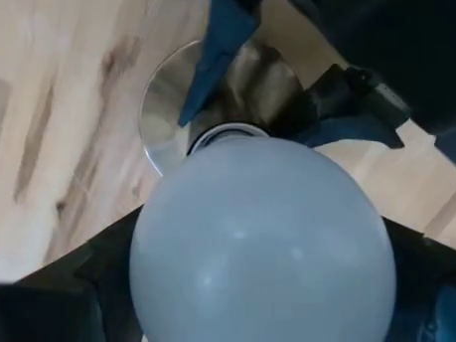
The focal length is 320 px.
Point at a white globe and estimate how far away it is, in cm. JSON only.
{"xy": [263, 263], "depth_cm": 6.1}
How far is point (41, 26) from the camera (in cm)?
18.3
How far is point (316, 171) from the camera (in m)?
0.068
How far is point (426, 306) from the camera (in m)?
0.060
